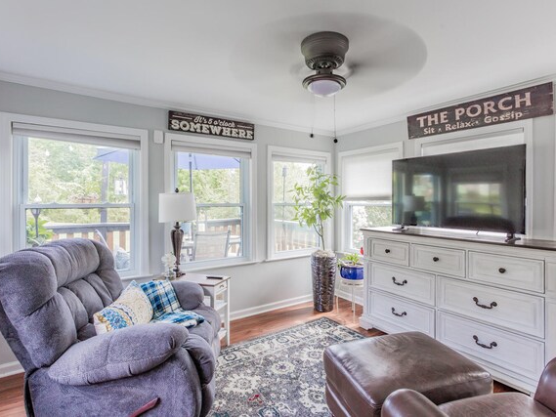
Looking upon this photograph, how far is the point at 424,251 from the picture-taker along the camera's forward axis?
2633 millimetres

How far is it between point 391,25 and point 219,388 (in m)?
2.57

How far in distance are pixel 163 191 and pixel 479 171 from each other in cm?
285

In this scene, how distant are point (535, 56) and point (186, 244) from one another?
3356mm

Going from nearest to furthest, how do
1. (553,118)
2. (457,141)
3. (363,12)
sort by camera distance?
(363,12) → (553,118) → (457,141)

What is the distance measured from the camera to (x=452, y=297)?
2.43 meters

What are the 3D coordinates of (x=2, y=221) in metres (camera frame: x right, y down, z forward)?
(-2.12, 0.10, 2.46)

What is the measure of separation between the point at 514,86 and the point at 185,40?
2588 mm

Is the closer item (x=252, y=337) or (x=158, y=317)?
(x=158, y=317)

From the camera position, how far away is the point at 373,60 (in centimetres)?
209

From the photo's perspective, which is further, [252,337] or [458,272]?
[252,337]

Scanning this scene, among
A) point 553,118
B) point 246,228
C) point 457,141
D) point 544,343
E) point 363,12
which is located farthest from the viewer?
point 246,228

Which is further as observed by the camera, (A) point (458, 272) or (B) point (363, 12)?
(A) point (458, 272)

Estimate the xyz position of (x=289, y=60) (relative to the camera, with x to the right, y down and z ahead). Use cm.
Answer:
(8, -102, 212)

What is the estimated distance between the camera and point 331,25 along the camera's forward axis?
1702 mm

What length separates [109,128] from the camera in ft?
9.38

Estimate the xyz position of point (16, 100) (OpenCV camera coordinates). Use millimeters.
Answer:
(-2058, -854, 2513)

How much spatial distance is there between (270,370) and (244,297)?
50.2 inches

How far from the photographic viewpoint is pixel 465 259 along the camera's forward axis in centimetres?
234

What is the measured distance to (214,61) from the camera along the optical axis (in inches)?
85.8

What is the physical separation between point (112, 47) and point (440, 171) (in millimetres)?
2693

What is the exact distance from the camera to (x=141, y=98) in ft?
9.78

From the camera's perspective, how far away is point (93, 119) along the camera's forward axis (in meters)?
2.80
